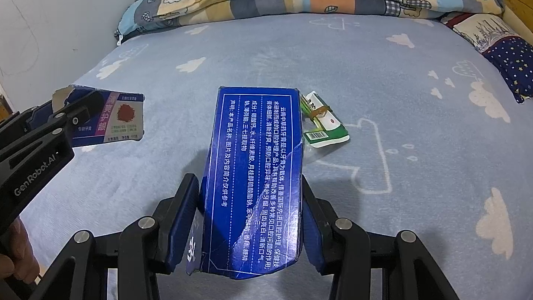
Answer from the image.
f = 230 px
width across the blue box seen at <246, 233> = 44 millimetres
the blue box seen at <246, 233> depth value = 87 millimetres
